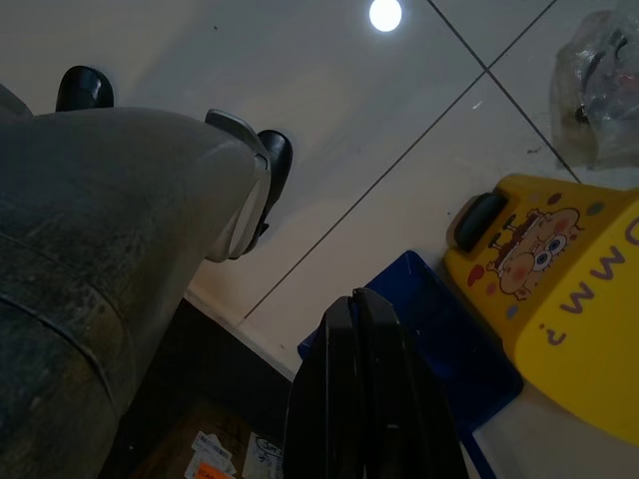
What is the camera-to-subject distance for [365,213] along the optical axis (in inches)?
25.95

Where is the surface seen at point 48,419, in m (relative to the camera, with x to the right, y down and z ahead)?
(-0.074, 0.050, 0.110)

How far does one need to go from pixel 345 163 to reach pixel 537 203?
10.83 inches

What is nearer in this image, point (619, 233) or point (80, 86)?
point (619, 233)

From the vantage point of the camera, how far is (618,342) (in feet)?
1.329

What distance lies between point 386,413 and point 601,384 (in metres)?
0.471

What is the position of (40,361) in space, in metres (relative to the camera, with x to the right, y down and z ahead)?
(-0.076, 0.035, 0.110)

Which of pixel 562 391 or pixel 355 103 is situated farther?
pixel 355 103

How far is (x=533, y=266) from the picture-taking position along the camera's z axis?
0.456 m

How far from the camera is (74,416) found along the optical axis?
11.8cm

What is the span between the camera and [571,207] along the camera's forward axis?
450 mm

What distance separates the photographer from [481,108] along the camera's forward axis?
2.003ft

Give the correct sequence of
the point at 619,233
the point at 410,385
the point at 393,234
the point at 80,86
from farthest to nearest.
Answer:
the point at 393,234 → the point at 80,86 → the point at 619,233 → the point at 410,385

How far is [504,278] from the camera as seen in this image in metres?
0.498

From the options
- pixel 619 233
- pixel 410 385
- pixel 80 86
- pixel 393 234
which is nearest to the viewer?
pixel 410 385

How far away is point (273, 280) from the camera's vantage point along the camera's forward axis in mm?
696

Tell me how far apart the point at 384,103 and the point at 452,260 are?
26.9 centimetres

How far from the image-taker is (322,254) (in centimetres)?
68.2

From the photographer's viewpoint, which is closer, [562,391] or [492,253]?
[562,391]

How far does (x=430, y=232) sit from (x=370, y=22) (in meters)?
0.331

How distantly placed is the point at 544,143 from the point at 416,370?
66.2cm

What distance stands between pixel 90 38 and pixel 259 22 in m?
0.240

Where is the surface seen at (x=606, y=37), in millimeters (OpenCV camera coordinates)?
(395, -272, 557)
